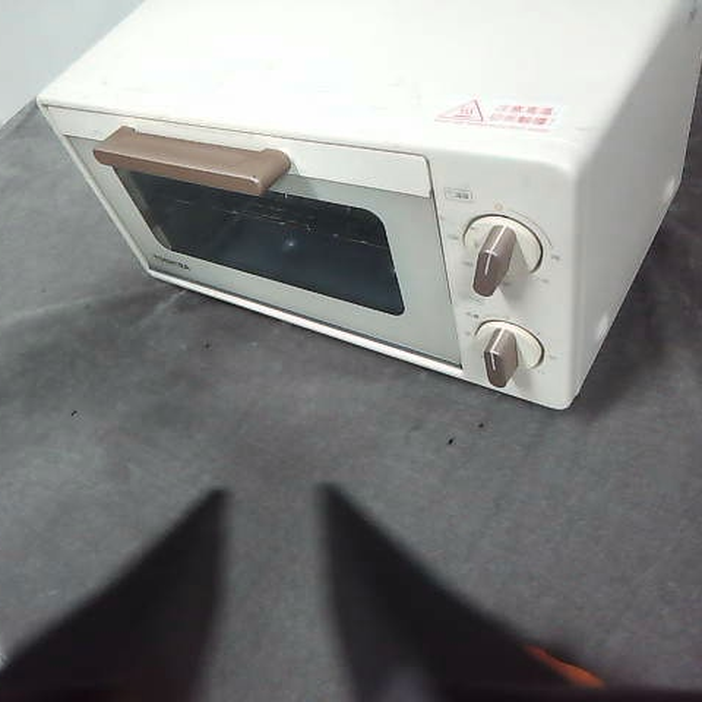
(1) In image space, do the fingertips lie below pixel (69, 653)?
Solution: No.
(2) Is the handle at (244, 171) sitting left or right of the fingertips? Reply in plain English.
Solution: The lateral correction needed for the handle at (244, 171) is to the left.
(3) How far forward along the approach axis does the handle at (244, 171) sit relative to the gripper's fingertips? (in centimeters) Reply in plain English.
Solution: The approach-axis offset between the TCP and the handle at (244, 171) is 25.2cm.
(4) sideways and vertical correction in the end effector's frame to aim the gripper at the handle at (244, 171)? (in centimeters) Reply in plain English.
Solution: Aligning the claw with the handle at (244, 171) in the gripper's frame takes 1.4cm left and 3.4cm up.
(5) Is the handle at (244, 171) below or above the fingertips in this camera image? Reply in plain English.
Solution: The handle at (244, 171) appears above the fingertips in the camera image.
